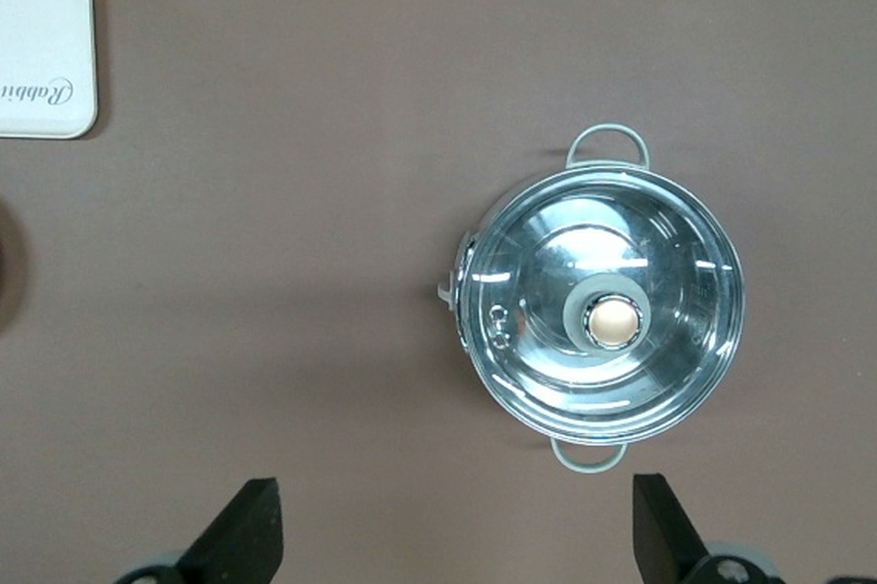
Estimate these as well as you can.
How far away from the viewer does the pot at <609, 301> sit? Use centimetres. 46.1cm from the camera.
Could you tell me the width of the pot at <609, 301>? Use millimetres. It measures about 239mm.
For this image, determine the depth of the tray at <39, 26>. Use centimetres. About 60.4cm from the camera.
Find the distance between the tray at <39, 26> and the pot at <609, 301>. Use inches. The distance is about 25.0in.
